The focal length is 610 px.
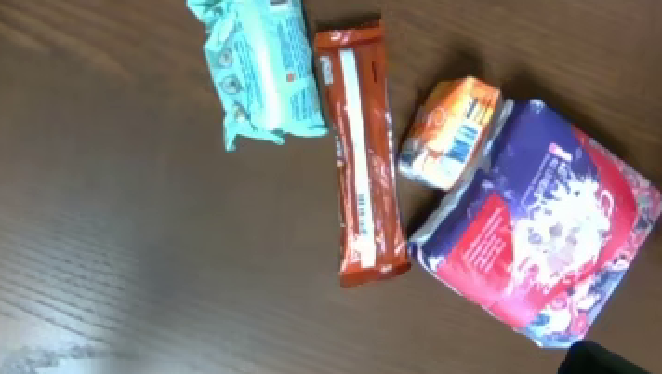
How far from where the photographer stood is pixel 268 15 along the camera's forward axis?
14.98 inches

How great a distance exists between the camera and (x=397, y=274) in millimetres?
441

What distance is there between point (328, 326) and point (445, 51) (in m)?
0.218

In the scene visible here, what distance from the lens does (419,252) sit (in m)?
0.414

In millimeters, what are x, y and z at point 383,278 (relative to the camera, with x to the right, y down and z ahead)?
(36, 65, 442)

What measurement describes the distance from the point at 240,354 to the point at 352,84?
208mm

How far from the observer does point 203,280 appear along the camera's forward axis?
42.6 centimetres

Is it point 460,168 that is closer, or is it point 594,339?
point 460,168

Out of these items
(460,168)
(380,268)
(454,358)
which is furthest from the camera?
(454,358)

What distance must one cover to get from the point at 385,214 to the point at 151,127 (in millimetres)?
174

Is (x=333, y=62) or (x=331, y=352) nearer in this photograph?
(x=333, y=62)

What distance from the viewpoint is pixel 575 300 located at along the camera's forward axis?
0.418 m

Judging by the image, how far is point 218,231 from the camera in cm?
42.5

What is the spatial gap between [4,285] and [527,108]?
0.372 meters

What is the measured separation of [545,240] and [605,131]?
0.130 meters

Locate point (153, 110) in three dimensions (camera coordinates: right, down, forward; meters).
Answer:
(-0.124, -0.053, 0.407)

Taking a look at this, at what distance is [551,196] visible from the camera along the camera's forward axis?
401mm

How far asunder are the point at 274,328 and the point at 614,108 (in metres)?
0.306

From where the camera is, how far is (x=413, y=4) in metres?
0.441

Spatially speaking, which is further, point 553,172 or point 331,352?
point 331,352

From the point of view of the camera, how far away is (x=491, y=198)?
401 mm

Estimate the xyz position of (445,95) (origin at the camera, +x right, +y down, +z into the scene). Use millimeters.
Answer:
(74, -61, 410)

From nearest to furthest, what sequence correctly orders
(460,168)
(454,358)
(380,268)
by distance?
(460,168)
(380,268)
(454,358)
